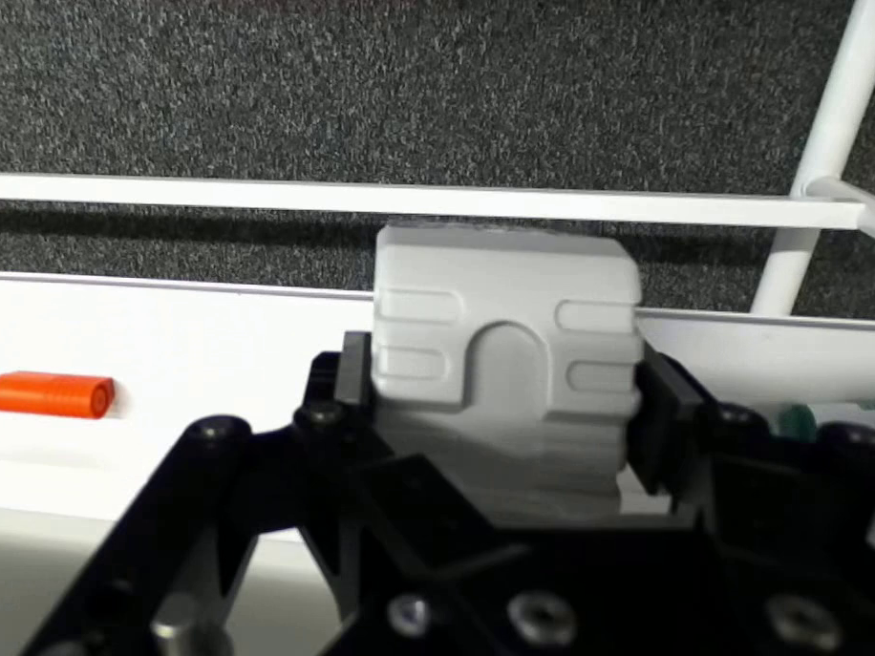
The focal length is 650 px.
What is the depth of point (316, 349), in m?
0.246
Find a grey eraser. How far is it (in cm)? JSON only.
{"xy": [507, 367], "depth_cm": 15.3}
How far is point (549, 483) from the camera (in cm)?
15.4
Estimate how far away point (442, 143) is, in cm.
83.8
